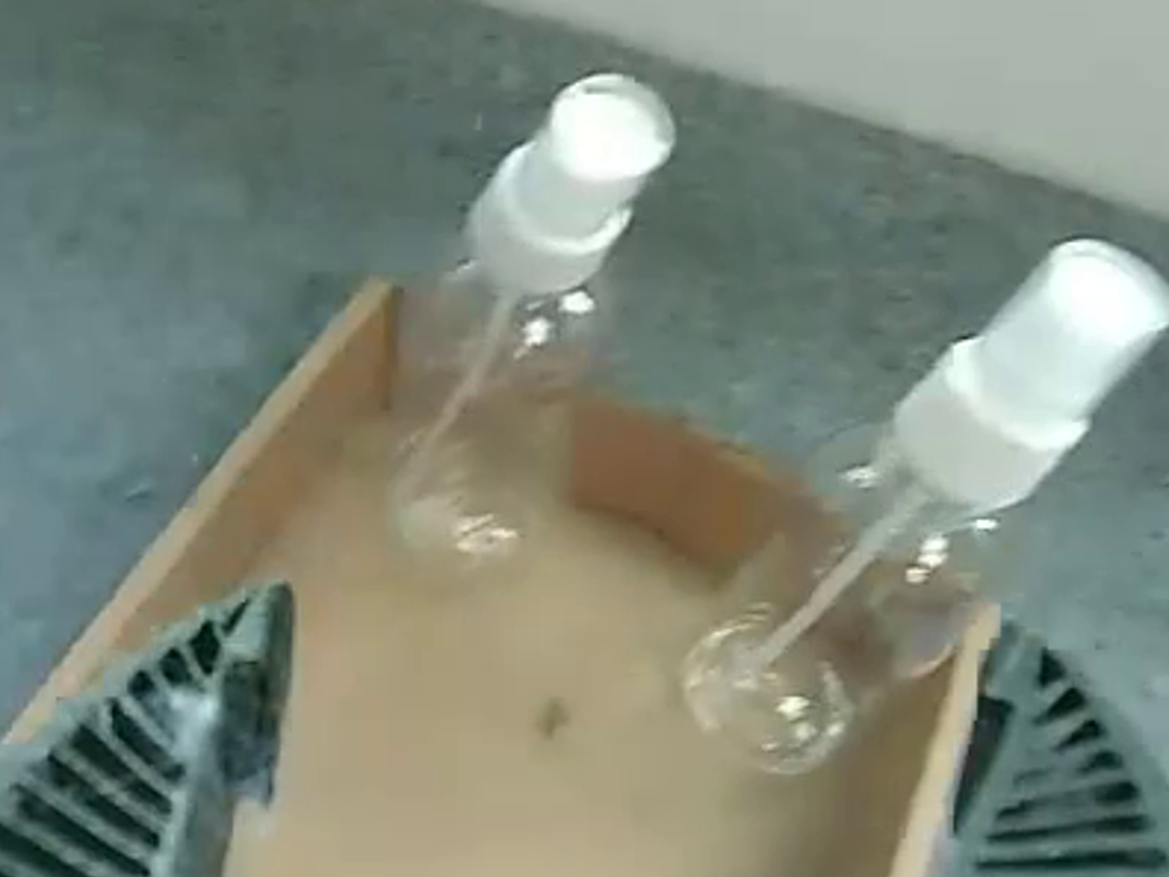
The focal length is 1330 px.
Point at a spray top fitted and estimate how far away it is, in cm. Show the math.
Pixel: (1008, 403)
Edges: (989, 325), (1088, 423)
Apparent size = sqrt((1088 - 989)**2 + (423 - 325)**2) = 139 px
Actual size ~ 2.0 cm
Distance = focal length * actual size / apparent size = 1330 * 2.0 / 139 = 19.1 cm
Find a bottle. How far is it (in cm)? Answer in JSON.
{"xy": [863, 589], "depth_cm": 23.7}
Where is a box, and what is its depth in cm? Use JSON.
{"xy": [509, 866], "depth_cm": 27.5}
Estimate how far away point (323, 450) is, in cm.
31.7
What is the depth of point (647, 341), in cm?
35.9
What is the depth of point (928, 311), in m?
0.38
